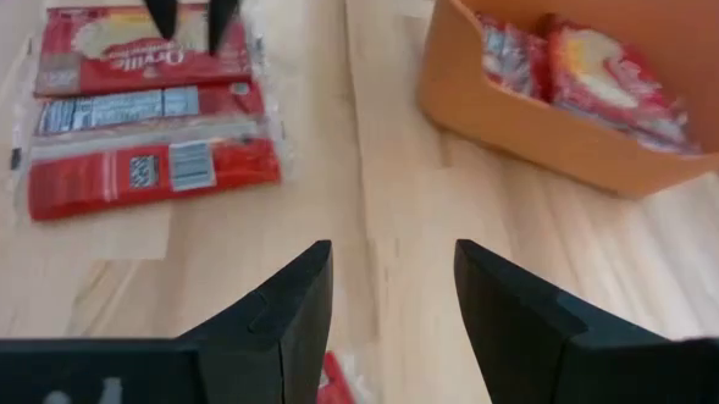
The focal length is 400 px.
1. If this photo were mirrored left to right, would the barcode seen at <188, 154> end up on the right half?
Yes.
2. In the camera's view, which way, left or right, should the barcode be pushed to move it toward the gripper?
Right.
3. If x were measured rightward from the left edge, which of the red popcorn bag seen at <108, 55> and the image centre would have the higher x, the object or the centre?
The centre.
